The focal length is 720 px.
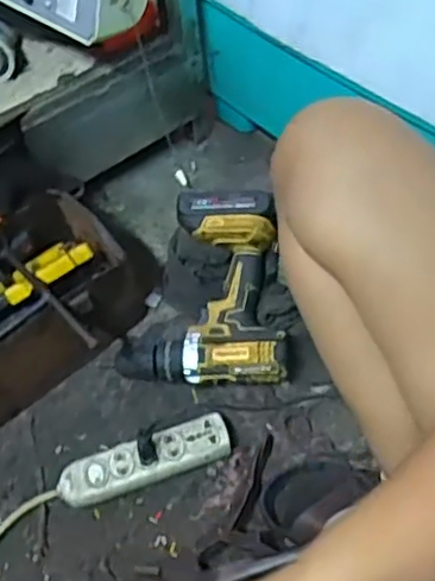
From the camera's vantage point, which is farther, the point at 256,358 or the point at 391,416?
the point at 256,358

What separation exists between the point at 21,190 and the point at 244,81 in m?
0.34

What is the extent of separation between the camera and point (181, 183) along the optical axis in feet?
3.39

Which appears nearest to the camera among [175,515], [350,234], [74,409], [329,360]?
[350,234]

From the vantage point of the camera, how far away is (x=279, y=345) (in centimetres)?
78.5

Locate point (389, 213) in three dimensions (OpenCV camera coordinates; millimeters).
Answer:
(125, -56, 517)

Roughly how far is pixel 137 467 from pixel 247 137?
528 mm

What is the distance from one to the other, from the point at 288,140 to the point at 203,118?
54.4 centimetres

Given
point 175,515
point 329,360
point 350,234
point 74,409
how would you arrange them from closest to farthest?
point 350,234 → point 329,360 → point 175,515 → point 74,409

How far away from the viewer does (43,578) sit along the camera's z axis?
720 mm

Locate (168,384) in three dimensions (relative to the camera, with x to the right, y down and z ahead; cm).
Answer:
(-5.6, 10.8, 83.4)

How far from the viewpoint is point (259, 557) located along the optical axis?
67.1 cm

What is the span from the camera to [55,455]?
2.586 feet

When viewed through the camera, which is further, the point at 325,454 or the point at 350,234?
the point at 325,454

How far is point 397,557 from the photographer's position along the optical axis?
0.34m

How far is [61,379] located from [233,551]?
29.3 cm

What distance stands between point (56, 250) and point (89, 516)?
31.4cm

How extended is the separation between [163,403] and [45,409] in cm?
13.3

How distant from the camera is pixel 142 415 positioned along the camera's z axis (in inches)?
32.19

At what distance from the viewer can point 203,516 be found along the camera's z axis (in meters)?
0.75

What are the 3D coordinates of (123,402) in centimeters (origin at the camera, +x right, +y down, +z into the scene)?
(-10.7, 12.7, 82.9)

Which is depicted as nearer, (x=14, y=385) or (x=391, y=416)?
(x=391, y=416)

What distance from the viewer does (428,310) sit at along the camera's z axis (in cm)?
51.2
